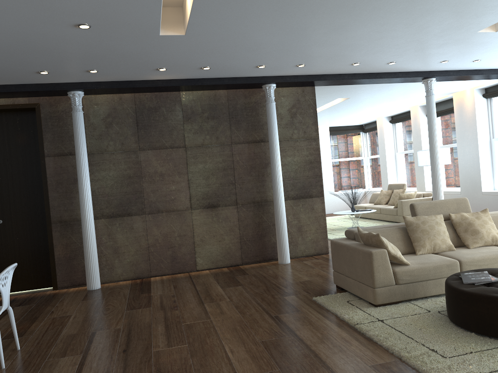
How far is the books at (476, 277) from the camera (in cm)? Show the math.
Edges: (462, 279), (496, 277)
Physical size: about 30.0 cm
Apparent size = sqrt((496 - 462)^2 + (279 - 277)^2) = 34 px
Focal length: about 430 px
Distance = focal length * physical size / apparent size = 430 * 30.0 / 34 = 379.4 cm
